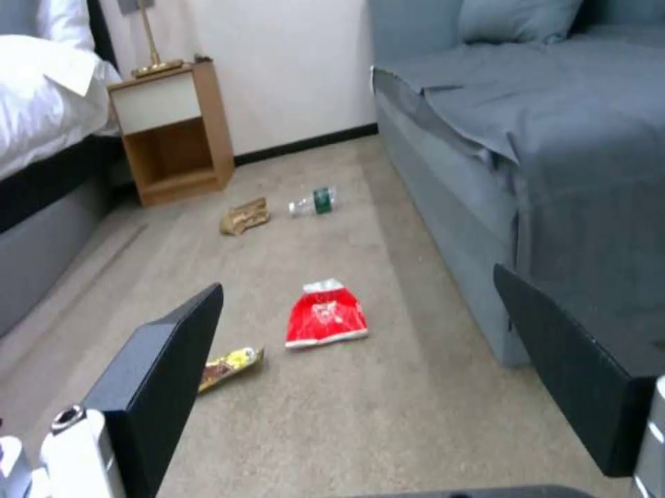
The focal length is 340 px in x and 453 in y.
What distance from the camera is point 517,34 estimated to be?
1.103 meters

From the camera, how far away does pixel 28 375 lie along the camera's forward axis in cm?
80.1

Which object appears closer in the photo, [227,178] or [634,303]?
[634,303]

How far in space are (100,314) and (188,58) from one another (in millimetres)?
1186

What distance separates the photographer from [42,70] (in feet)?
3.942

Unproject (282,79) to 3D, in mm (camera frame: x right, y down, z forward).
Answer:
(-265, -659, 1809)

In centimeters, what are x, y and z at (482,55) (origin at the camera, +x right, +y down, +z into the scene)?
(46.4, -44.0, 104.7)

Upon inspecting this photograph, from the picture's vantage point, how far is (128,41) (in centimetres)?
171.5

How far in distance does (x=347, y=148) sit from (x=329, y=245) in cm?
85.8

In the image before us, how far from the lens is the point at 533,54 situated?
876 mm

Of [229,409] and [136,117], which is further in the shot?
[136,117]

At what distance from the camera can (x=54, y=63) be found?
1.215 m

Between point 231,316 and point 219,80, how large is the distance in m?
1.289

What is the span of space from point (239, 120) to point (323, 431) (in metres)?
1.594

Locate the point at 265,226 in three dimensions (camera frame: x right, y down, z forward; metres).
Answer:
(-0.236, -0.050, 1.215)

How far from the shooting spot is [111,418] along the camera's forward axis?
65 mm

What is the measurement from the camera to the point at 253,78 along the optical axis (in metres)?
1.801

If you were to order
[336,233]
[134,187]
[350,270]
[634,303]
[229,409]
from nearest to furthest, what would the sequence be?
1. [634,303]
2. [229,409]
3. [350,270]
4. [336,233]
5. [134,187]

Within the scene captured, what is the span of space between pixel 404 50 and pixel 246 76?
81.2 cm

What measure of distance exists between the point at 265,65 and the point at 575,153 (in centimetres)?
165.3

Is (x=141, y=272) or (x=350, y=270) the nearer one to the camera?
(x=350, y=270)

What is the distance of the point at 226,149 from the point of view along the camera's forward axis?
1800mm

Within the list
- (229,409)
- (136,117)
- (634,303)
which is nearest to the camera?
(634,303)
